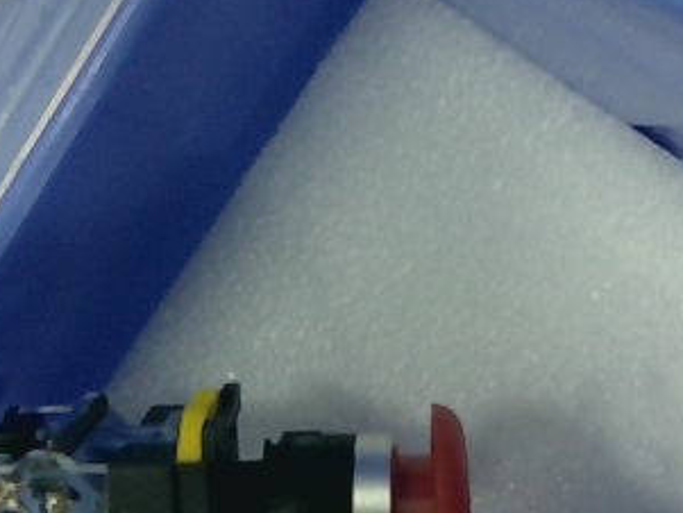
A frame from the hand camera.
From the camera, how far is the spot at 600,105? It's about 17.9 centimetres away.
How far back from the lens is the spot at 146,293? The spot at 146,293 sits about 19.1 centimetres away.
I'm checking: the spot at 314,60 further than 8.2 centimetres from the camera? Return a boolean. True
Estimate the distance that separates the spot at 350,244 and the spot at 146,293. Roughly 3.8 centimetres in a straight line.
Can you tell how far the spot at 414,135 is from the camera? Looks like 18.7 centimetres.
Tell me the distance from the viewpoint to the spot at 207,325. Looks like 19.4 centimetres.
